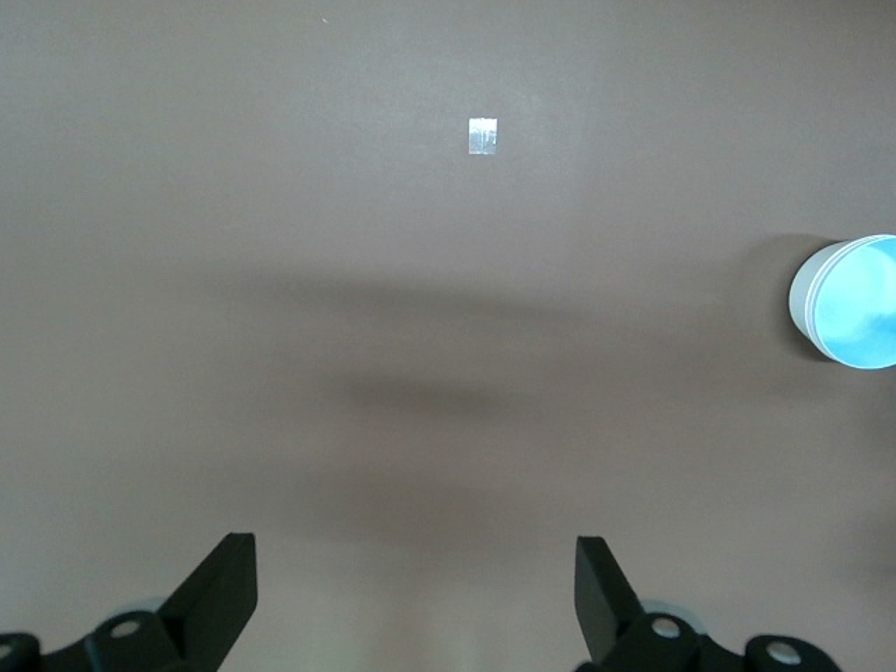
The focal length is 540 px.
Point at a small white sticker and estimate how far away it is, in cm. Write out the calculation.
Location: (483, 136)
Edge pixels: (483, 118), (483, 154)
Size in the image = 154 − 118 = 36 px
Actual size ≈ 3.1 cm
Depth = focal length × actual size / size in the image = 540 × 3.1 / 36 = 46.5 cm
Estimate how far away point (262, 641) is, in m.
0.636
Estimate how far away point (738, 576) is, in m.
0.610
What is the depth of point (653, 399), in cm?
55.2
